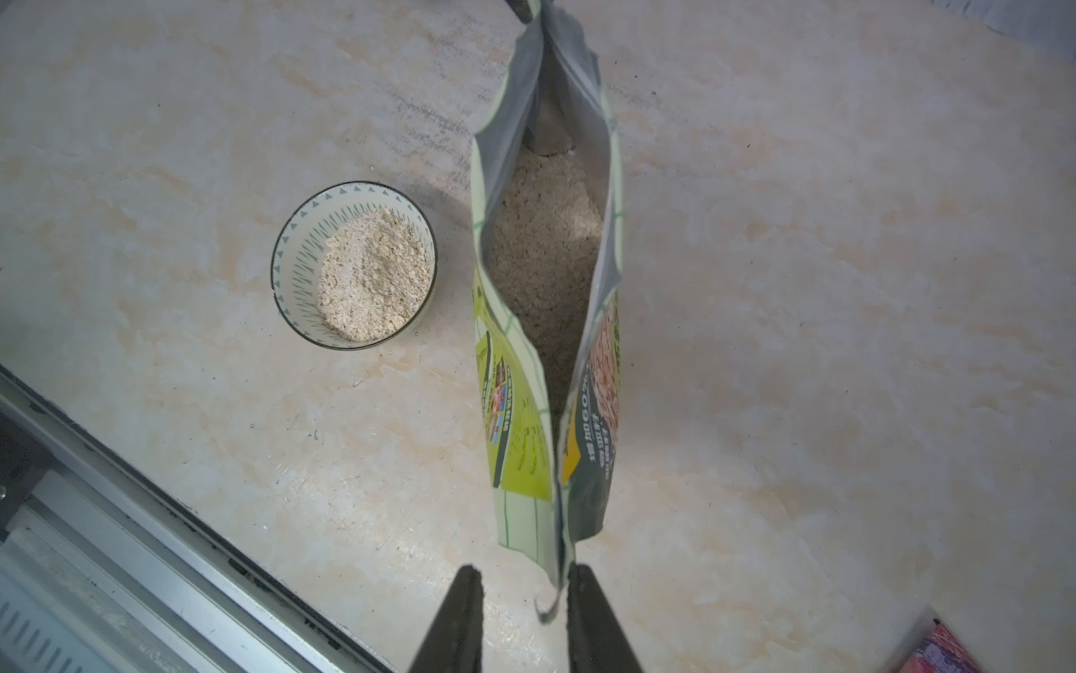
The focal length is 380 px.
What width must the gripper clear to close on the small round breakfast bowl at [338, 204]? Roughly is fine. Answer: Somewhere near 0.11 m.
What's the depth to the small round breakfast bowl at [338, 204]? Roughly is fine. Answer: The depth is 0.28 m.
